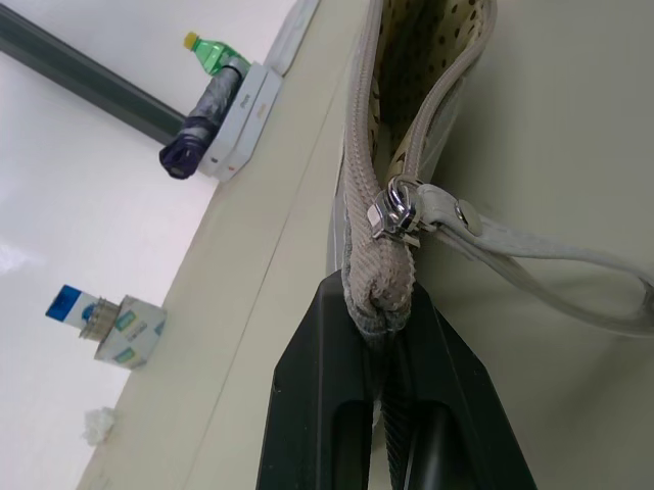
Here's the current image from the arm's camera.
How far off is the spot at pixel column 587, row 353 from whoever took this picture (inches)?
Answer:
3.5
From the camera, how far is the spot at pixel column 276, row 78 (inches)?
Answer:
24.9
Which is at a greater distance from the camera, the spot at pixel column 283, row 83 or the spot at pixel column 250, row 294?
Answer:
spot at pixel column 283, row 83
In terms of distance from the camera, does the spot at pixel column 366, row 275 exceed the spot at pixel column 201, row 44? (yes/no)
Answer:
No
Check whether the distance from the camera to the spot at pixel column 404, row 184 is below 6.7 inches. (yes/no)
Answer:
Yes
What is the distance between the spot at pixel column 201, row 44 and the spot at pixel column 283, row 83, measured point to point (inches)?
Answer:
6.9
